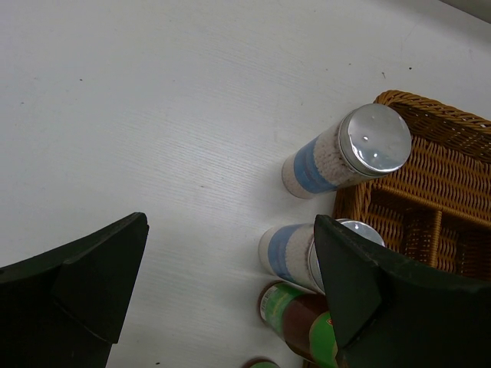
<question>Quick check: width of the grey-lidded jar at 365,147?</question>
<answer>A gripper closing on the grey-lidded jar at 365,147 needs an opening of about 0.053 m.</answer>
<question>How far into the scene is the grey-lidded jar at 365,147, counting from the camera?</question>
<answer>Seen from the camera, the grey-lidded jar at 365,147 lies at a depth of 0.228 m.</answer>
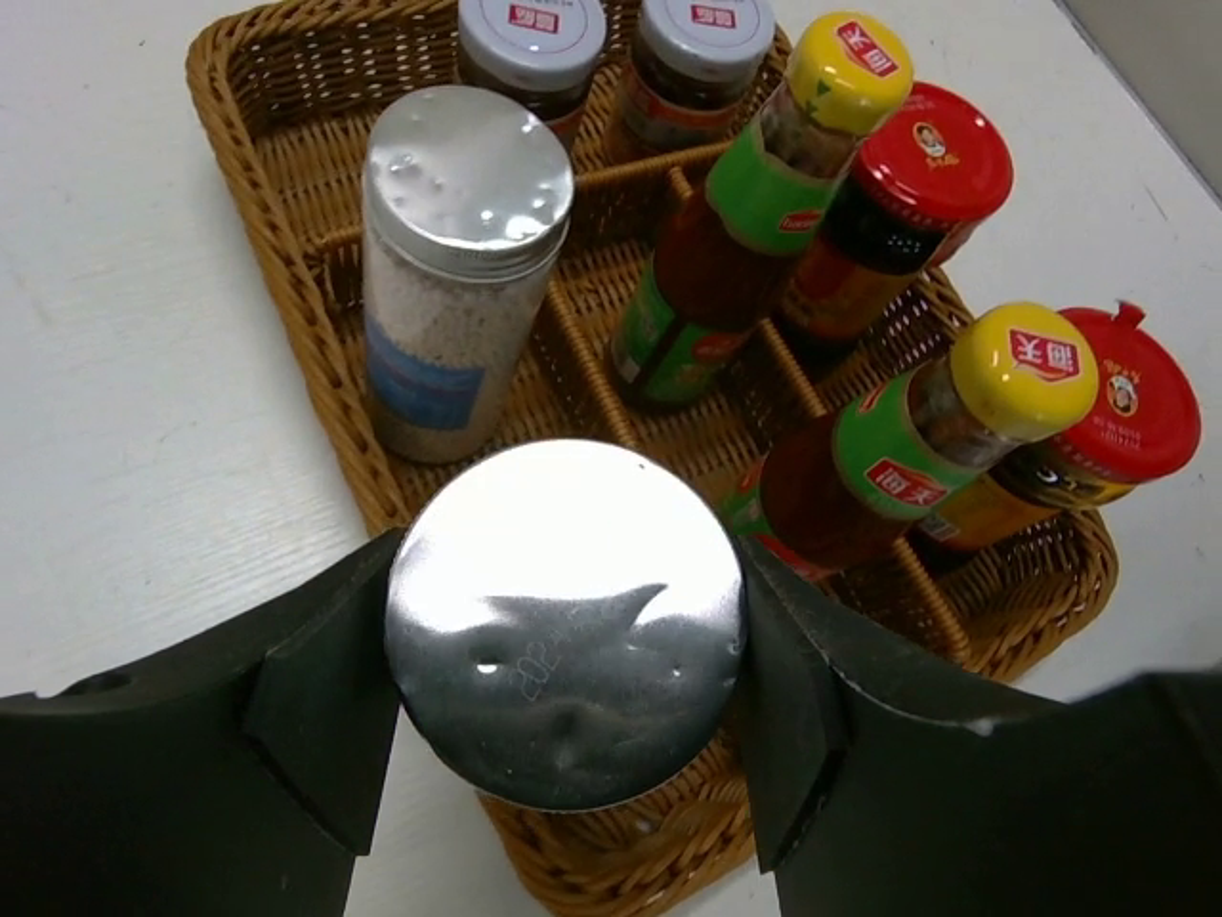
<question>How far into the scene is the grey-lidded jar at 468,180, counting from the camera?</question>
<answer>Seen from the camera, the grey-lidded jar at 468,180 lies at a depth of 0.201 m.</answer>
